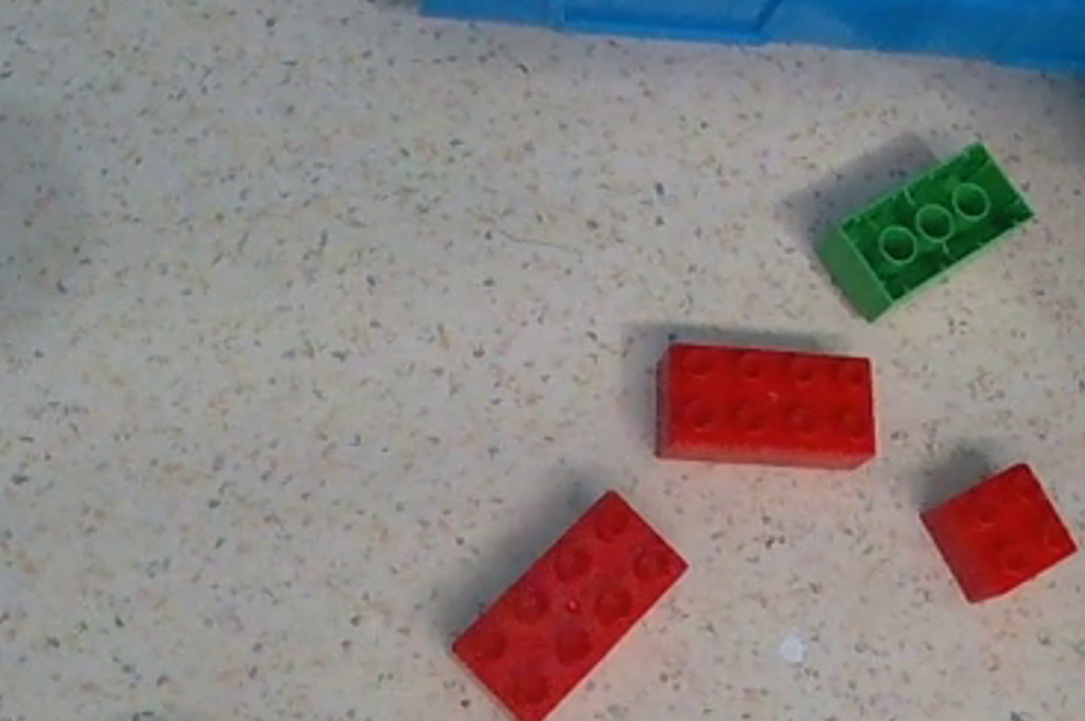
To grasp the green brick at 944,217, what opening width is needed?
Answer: Close to 3.1 centimeters.
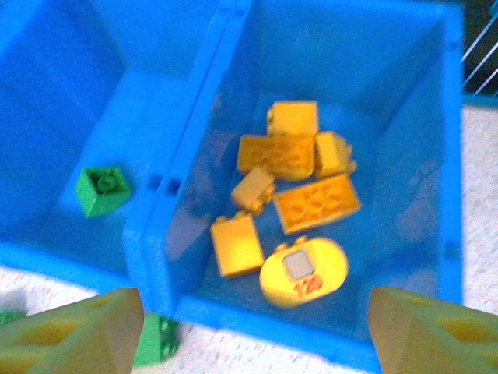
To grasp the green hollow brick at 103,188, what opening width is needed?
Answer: Close to 4.1 centimeters.
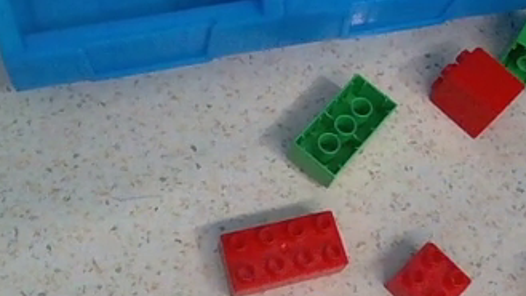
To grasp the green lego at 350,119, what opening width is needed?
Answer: Close to 3.0 centimeters.
